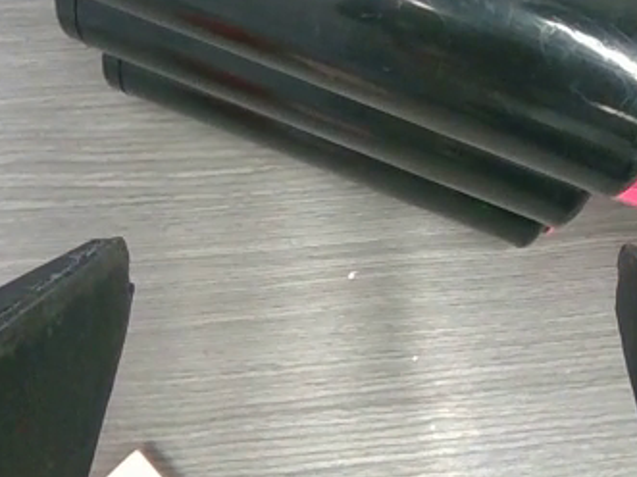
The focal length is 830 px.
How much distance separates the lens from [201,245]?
37.7 cm

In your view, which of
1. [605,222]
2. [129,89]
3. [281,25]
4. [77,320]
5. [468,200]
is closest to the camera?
[77,320]

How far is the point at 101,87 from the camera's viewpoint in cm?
38.9

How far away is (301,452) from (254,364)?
0.042 meters

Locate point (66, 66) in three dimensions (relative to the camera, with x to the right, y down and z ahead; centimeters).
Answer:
(-11.7, -8.1, 39.0)

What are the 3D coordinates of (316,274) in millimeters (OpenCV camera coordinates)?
(0, 15, 374)

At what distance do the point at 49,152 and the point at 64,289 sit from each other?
0.279 metres

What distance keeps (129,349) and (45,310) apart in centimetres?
26.2

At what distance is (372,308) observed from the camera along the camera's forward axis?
0.372 m

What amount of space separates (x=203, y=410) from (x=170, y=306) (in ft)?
0.153

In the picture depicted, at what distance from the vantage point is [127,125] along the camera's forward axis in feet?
1.266

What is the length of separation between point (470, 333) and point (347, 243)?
68mm

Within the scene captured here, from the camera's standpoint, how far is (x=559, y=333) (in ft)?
1.207

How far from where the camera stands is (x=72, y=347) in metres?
0.127

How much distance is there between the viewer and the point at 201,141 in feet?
1.259

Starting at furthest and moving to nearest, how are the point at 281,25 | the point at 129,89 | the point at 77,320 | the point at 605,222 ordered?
the point at 605,222 > the point at 129,89 > the point at 281,25 > the point at 77,320

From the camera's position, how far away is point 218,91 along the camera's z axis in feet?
0.961

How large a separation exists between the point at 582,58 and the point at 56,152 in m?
0.262

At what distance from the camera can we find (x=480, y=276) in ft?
1.221

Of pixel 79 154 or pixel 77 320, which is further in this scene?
pixel 79 154

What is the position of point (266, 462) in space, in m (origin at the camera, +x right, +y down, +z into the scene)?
(-0.021, 0.094, 0.364)

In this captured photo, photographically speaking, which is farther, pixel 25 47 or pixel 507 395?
pixel 25 47
